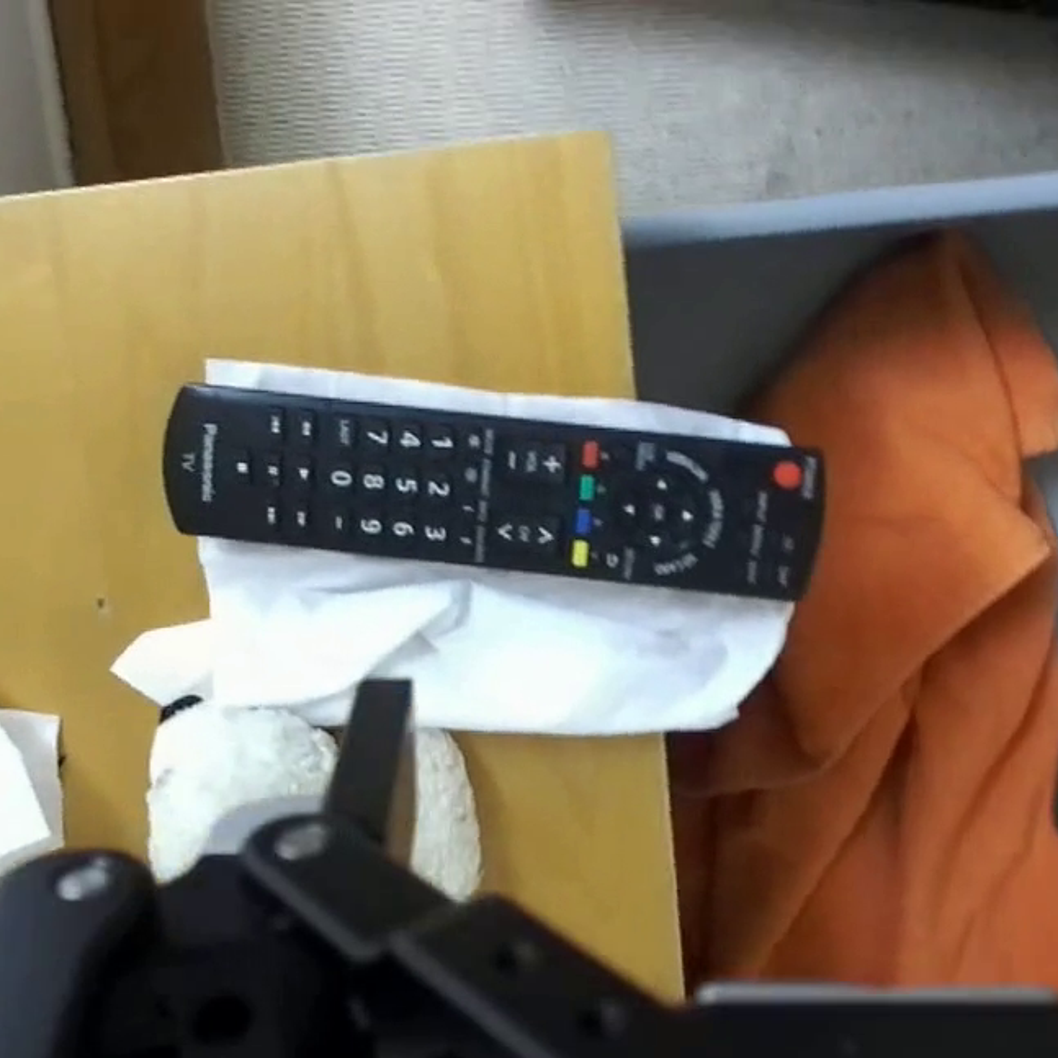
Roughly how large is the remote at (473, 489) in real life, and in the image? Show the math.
Physical size ≈ 21.1 cm
Opposite edges: (164, 456), (820, 527)
Apparent size = √((820 - 164)² + (527 - 456)²) = 660 px
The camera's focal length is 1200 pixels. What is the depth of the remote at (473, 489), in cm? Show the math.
Depth = focal length × physical size / apparent size = 1200 × 21.1 / 660 = 38.4 cm
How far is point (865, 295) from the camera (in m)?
0.58
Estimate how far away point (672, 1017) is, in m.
0.09
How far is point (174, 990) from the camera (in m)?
0.11
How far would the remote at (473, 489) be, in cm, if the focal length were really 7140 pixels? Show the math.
Depth = focal length × physical size / apparent size = 7140 × 21.1 / 660 = 228.3 cm
